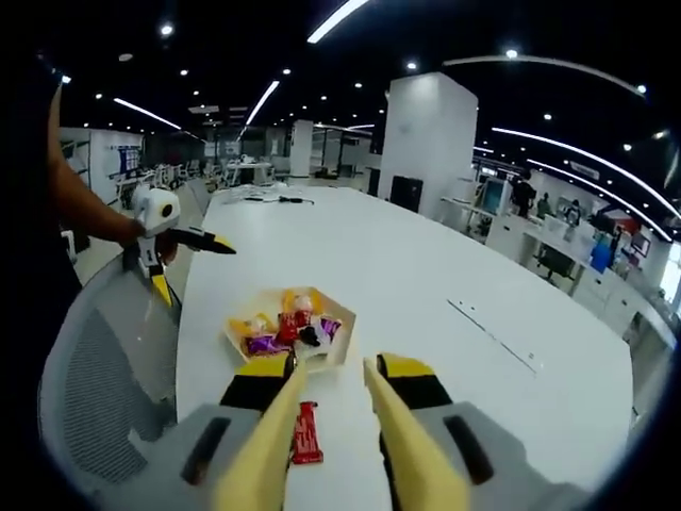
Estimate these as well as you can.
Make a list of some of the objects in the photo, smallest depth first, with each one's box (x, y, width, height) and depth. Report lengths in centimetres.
red candy bar: [292, 401, 31, 63], 18.2 cm
purple wrapped candy: [246, 334, 43, 22], 31.0 cm
red candy bar: [277, 313, 21, 33], 31.8 cm
yellow wrapped candy: [229, 313, 48, 24], 34.6 cm
purple wrapped candy: [319, 316, 23, 26], 36.2 cm
red candy bar: [295, 310, 17, 18], 37.9 cm
hexagonal tray: [223, 286, 132, 86], 41.4 cm
yellow wrapped candy: [282, 289, 41, 26], 41.7 cm
gray mesh chair: [187, 178, 24, 38], 107.5 cm
white cabinet: [485, 216, 42, 46], 179.5 cm
white pillar: [379, 72, 99, 146], 238.7 cm
white pillar: [290, 120, 23, 57], 555.4 cm

